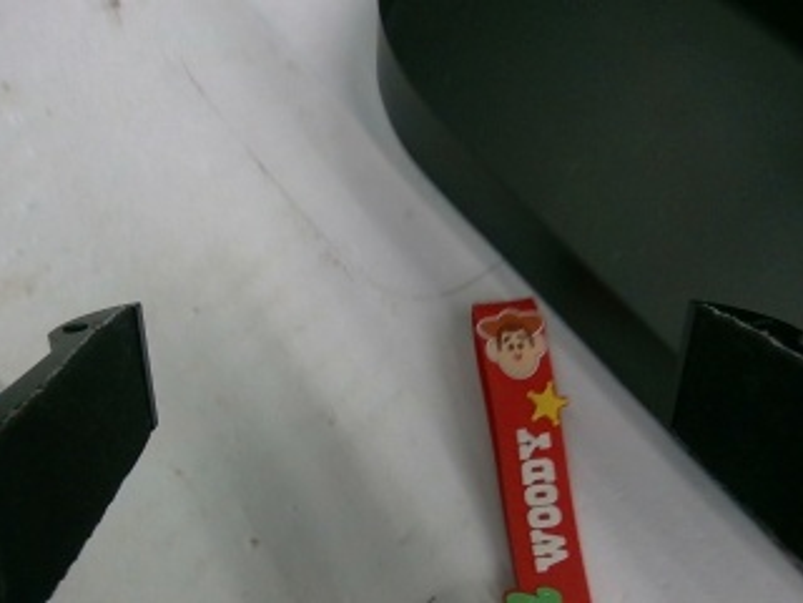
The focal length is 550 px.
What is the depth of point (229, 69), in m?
0.186
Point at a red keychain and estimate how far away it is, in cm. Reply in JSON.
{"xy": [525, 403], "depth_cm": 13.4}
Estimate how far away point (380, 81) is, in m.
0.176
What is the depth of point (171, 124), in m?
0.179
